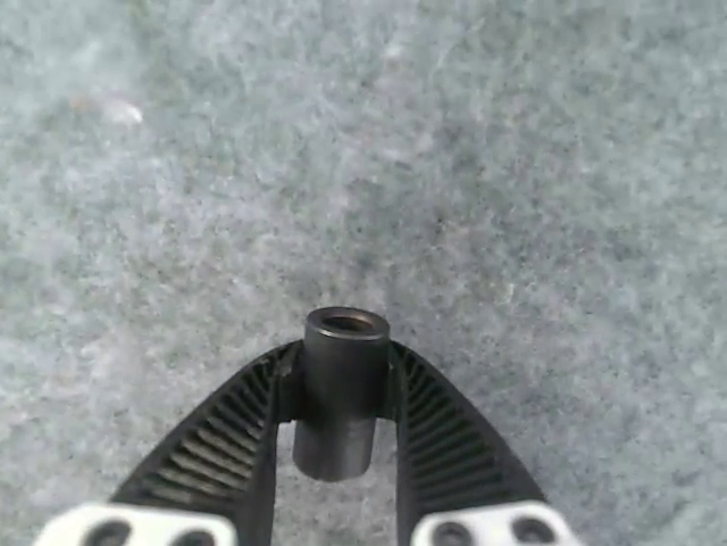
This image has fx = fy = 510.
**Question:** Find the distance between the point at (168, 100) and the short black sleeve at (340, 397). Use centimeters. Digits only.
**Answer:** 7.7

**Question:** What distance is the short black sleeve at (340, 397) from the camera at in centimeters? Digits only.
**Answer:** 10.5

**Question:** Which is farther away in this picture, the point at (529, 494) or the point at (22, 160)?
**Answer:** point at (22, 160)

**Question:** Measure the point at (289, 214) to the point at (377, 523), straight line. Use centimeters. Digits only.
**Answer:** 8.1

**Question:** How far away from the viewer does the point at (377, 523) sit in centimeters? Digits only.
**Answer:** 13.1

